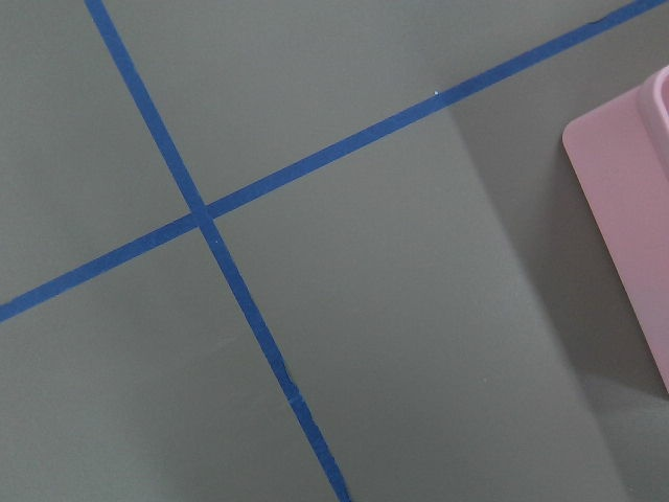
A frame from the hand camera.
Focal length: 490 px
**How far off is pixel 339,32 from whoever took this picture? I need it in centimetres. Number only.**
32.3

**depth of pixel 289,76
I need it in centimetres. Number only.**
32.1

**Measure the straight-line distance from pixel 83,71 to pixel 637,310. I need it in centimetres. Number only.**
40.7

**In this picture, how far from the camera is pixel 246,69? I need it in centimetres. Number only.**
31.8

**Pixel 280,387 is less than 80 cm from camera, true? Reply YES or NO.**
YES

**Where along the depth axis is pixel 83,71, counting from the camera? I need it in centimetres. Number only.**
30.9

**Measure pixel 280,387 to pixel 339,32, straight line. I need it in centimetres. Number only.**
24.2

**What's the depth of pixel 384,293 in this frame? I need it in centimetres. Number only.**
33.6

